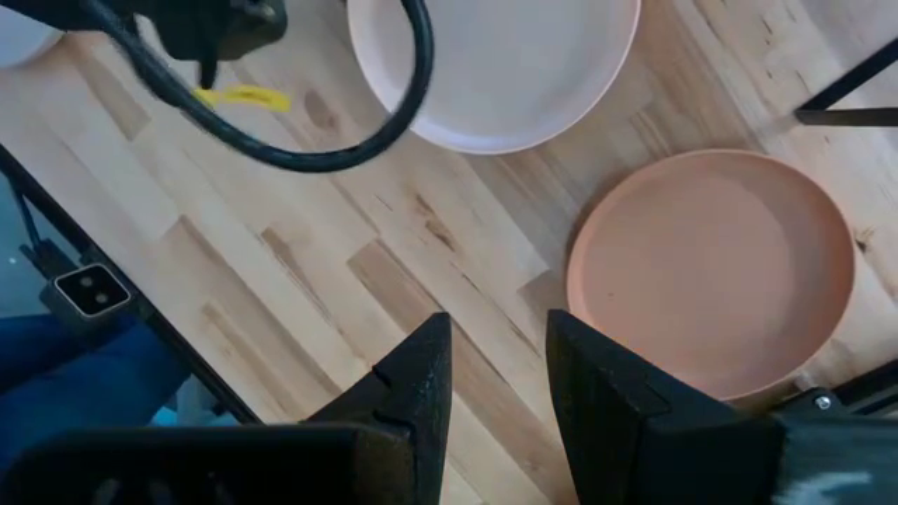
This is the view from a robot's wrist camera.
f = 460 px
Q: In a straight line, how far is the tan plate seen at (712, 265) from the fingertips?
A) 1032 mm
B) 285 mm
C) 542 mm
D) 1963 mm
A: B
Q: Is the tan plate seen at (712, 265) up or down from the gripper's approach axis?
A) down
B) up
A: A
